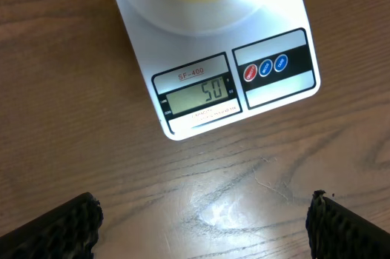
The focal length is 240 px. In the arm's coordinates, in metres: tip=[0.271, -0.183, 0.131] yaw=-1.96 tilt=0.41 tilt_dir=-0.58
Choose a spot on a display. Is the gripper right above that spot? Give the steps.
Display: pixel (203, 92)
Spot straight below the gripper: (193, 152)
Error right in the picture ≈ 0.008 m
Error up in the picture ≈ 0.056 m
Picture right, in the arm's axes = (cos(yaw), sin(yaw)) = (cos(-1.96), sin(-1.96)) = (-0.379, -0.925)
Picture up, in the arm's axes = (-sin(yaw), cos(yaw)) = (0.925, -0.379)
Move = error right * picture right + error up * picture up = 0.008 * (-0.379, -0.925) + 0.056 * (0.925, -0.379) = (0.049, -0.029) m
New position = tip + move = (0.271, -0.183) + (0.049, -0.029) = (0.320, -0.212) m
Length of the move = sqrt(0.049^2 + (-0.029)^2) = 0.057 m
Lined up (within 0.02 m)? 0.057 >= 0.02, so no
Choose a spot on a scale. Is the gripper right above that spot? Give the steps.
Scale: pixel (279, 89)
Spot straight below the gripper: (193, 152)
Error right in the picture ≈ 0.077 m
Error up in the picture ≈ 0.061 m
Picture right, in the arm's axes = (cos(yaw), sin(yaw)) = (cos(-1.96), sin(-1.96)) = (-0.379, -0.925)
Picture up, in the arm's axes = (-sin(yaw), cos(yaw)) = (0.925, -0.379)
Move = error right * picture right + error up * picture up = 0.077 * (-0.379, -0.925) + 0.061 * (0.925, -0.379) = (0.027, -0.094) m
New position = tip + move = (0.271, -0.183) + (0.027, -0.094) = (0.298, -0.277) m
Length of the move = sqrt(0.027^2 + (-0.094)^2) = 0.098 m
Lined up (within 0.02 m)? 0.098 >= 0.02, so no
